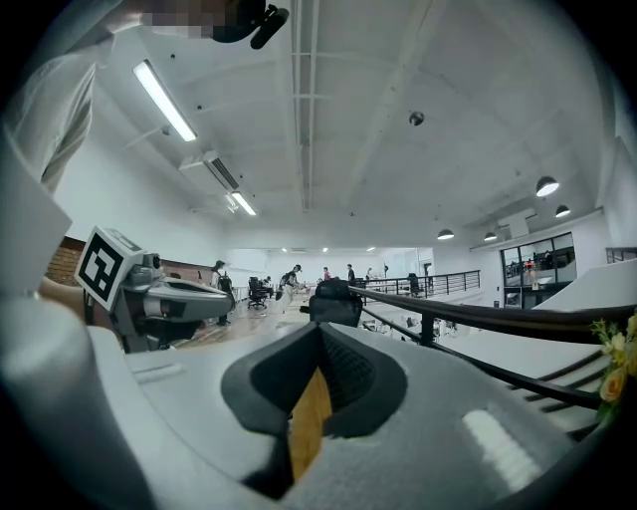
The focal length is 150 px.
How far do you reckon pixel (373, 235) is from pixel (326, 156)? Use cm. Looks like 269.3 cm.
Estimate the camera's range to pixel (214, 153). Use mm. Looks like 1761 mm.
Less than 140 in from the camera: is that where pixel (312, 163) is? yes
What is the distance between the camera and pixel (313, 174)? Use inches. Maybe 128.6 in.
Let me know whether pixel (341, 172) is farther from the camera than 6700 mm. no
